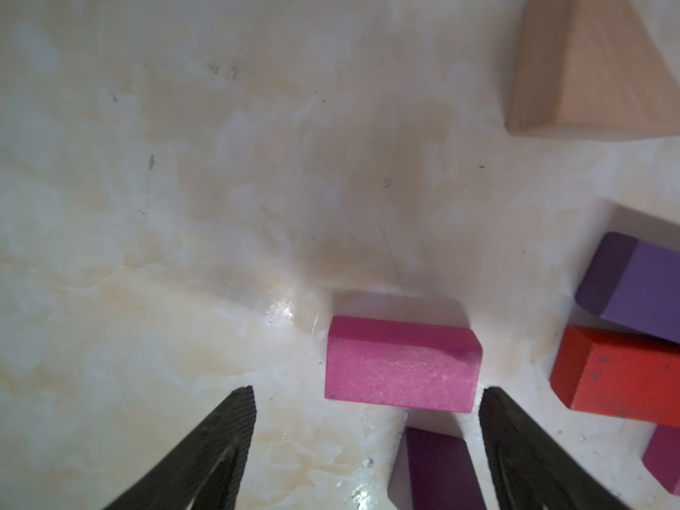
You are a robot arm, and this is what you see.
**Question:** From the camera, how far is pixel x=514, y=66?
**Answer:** 9.5 cm

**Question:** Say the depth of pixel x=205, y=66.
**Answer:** 10.7 cm

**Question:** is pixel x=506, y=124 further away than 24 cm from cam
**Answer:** No

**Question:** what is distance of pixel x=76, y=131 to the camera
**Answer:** 11.8 cm

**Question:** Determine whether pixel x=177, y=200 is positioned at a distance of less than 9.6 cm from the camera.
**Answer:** No

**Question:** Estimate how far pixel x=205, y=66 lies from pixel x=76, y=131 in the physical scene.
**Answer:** 5.8 cm

